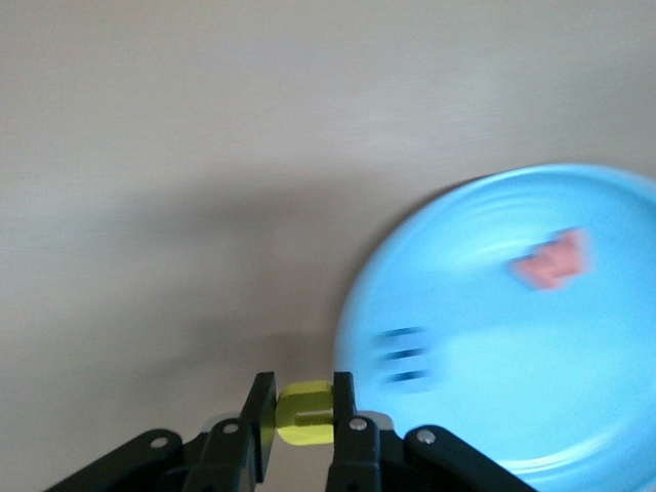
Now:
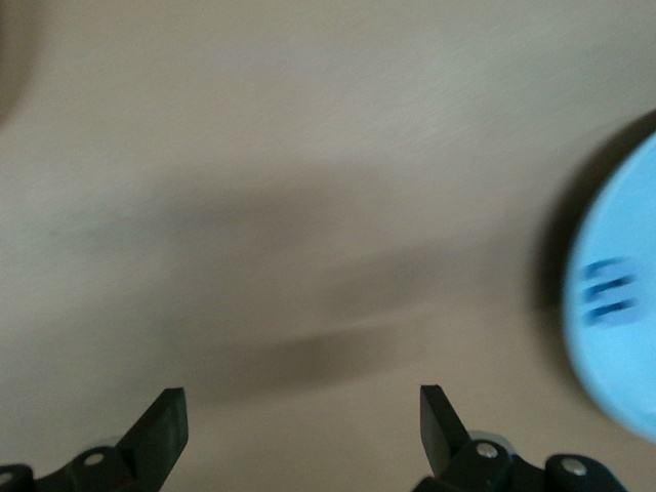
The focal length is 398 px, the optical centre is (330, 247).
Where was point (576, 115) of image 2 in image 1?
[370, 188]
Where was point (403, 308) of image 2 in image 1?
[211, 361]
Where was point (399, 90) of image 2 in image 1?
[198, 156]
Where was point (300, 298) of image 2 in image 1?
[114, 345]
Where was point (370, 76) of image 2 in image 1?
[170, 142]
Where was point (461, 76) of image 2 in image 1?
[257, 146]
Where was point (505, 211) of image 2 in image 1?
[305, 276]
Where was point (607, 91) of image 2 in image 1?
[399, 167]
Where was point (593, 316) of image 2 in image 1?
[391, 382]
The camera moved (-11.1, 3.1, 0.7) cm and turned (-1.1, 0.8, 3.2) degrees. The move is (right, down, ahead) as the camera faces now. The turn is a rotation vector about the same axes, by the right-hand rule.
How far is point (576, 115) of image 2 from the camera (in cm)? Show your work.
In image 1: (370, 188)
Lens distortion: small
Without the rotation = (370, 188) rotated by (1.1, -0.8, -3.2) degrees = (361, 178)
Parallax in x = 361 - 576 = -215 px
Pixels from centre = 361 - 330 = 31 px
Depth = (focal length · move right - pixels from centre · move ahead) / parallax = (398 · (-11.1) - 31 · 0.7) / (-215) = (-4417.8 - 21.7) / (-215) = -4439.5 / (-215) = 20.6 cm
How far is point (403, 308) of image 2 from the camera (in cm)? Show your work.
In image 1: (211, 361)
Lens distortion: small
Without the rotation = (211, 361) rotated by (1.1, -0.8, -3.2) degrees = (212, 360)
Parallax in x = 212 - 403 = -191 px
Pixels from centre = 212 - 330 = -118 px
Depth = (focal length · move right - pixels from centre · move ahead) / parallax = (398 · (-11.1) - (-118) · 0.7) / (-191) = (-4417.8 - (-82.6)) / (-191) = -4335.2 / (-191) = 22.7 cm
